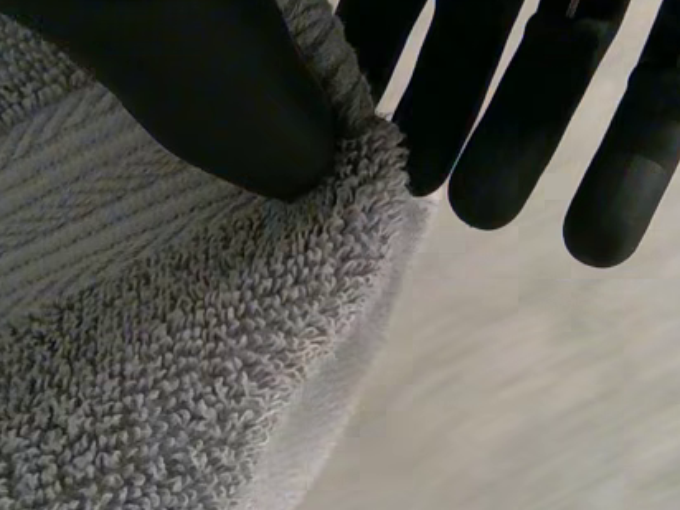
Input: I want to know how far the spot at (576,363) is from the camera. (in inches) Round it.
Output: Approx. 23 in
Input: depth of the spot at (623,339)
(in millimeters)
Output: Approx. 578 mm
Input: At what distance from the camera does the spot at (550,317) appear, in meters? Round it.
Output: Approx. 0.57 m
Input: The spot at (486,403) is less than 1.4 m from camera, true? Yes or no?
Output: Yes
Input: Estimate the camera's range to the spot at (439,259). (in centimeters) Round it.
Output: Approx. 57 cm
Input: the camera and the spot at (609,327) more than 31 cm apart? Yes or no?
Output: Yes
